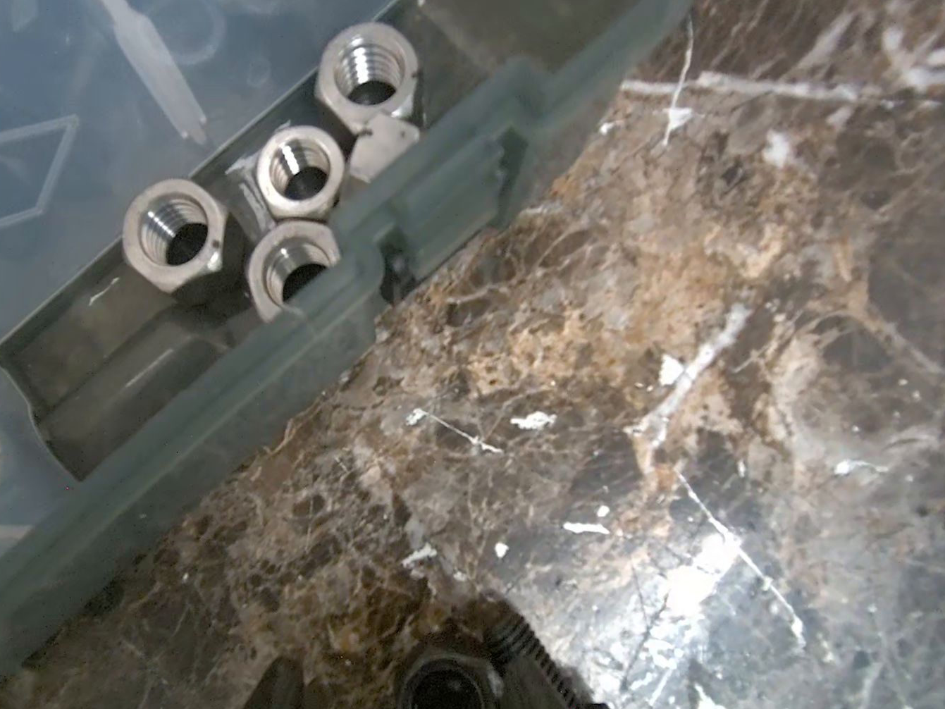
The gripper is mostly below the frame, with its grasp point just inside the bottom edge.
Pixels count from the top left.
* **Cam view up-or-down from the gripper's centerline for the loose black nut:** Down
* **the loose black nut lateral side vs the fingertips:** Right
